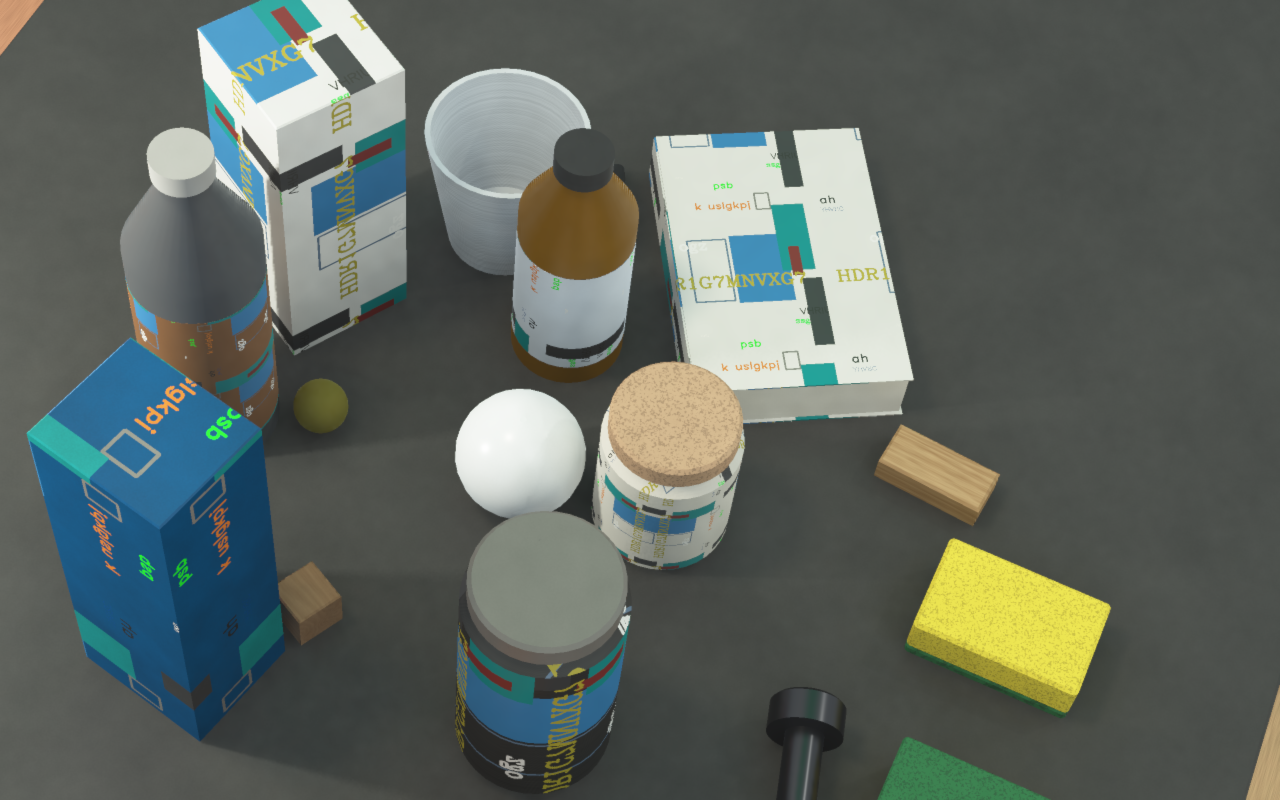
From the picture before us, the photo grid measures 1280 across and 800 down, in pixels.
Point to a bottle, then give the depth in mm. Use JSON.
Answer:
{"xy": [573, 262], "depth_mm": 1149}

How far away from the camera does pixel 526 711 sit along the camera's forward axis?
3.372 ft

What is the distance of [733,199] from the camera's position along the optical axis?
1.274m

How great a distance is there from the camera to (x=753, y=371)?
121.3 centimetres

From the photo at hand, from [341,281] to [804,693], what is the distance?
328 mm

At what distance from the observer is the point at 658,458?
43.51 inches

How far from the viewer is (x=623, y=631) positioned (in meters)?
1.013

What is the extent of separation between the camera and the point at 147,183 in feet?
4.235

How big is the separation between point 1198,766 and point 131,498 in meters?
0.548

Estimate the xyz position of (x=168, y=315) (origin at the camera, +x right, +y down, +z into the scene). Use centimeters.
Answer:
(-22.3, -4.0, 108.5)

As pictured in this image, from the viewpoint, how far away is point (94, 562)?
1.019 meters

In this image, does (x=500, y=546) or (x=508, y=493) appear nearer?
(x=500, y=546)

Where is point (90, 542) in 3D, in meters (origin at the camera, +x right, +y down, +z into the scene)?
(-0.240, 0.062, 1.003)

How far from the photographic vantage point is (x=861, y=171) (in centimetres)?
129.3

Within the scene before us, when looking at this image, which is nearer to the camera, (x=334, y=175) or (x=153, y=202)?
(x=153, y=202)

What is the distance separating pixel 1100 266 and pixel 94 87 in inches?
23.14

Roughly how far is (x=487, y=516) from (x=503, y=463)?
0.192 ft
